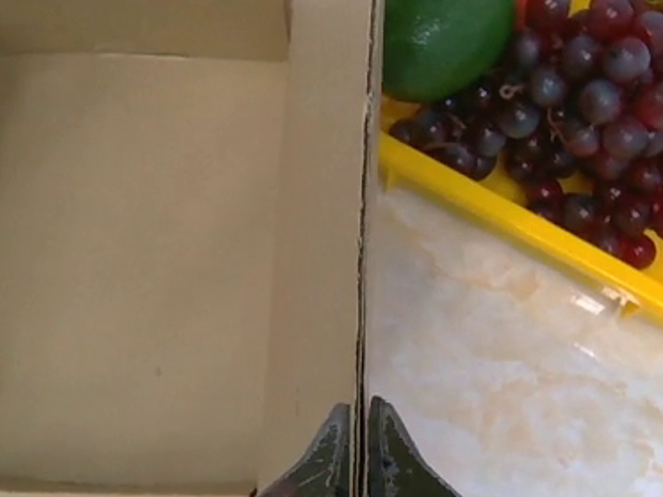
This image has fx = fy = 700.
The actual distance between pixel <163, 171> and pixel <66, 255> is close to 71 millimetres.
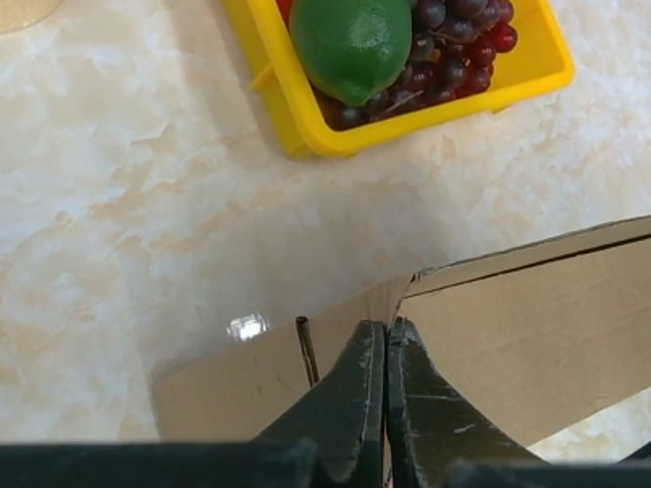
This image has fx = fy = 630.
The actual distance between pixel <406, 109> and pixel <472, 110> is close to 51 millimetres.
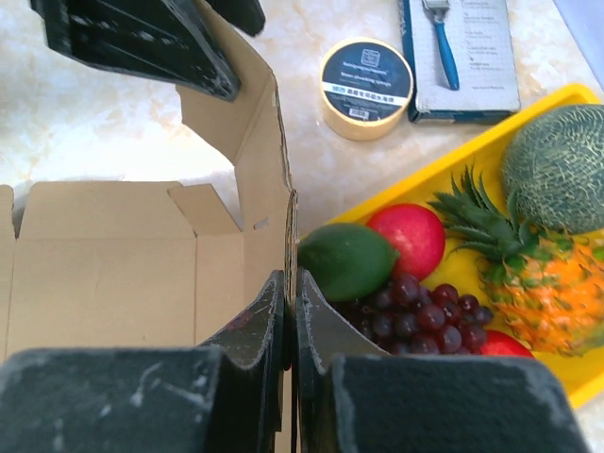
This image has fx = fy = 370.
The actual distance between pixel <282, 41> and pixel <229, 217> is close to 230 millimetres.
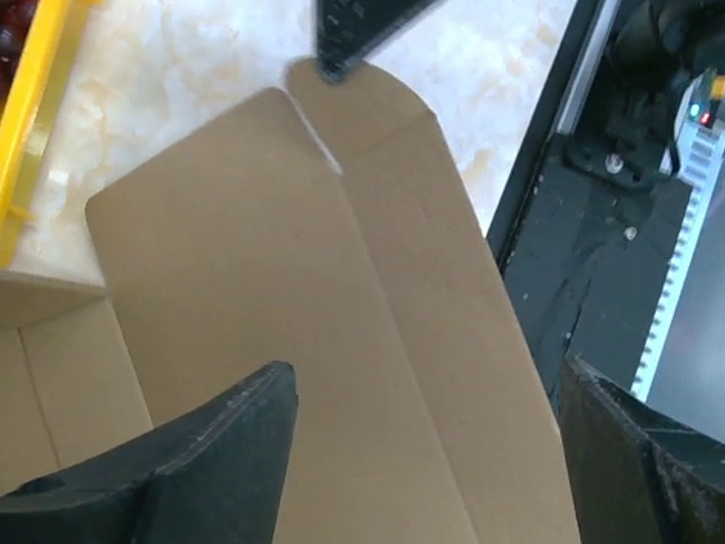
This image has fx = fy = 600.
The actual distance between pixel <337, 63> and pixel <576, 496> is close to 197 millimetres.
